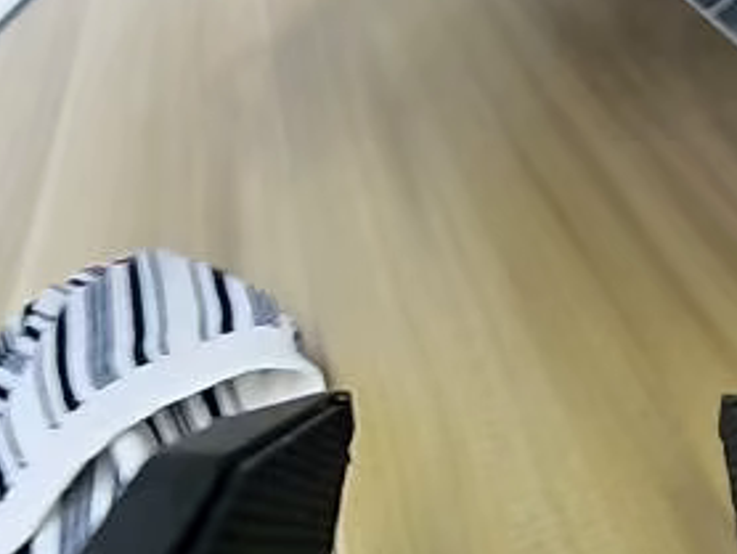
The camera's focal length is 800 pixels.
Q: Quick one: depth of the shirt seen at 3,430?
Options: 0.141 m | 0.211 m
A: 0.211 m
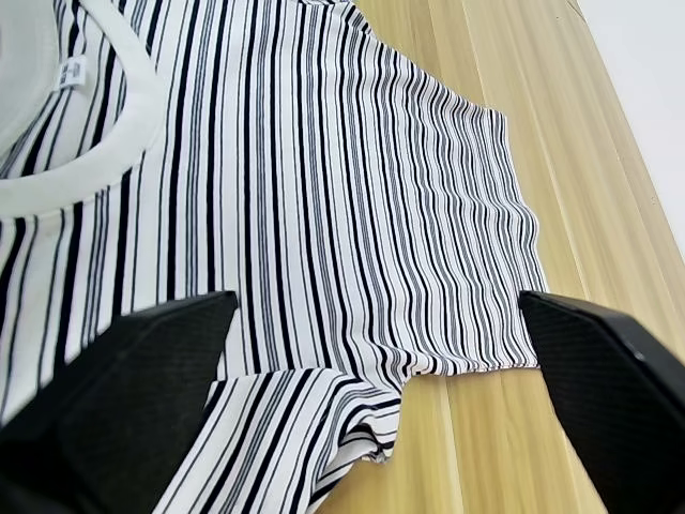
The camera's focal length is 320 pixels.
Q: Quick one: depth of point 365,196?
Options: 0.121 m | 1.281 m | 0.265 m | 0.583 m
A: 0.265 m
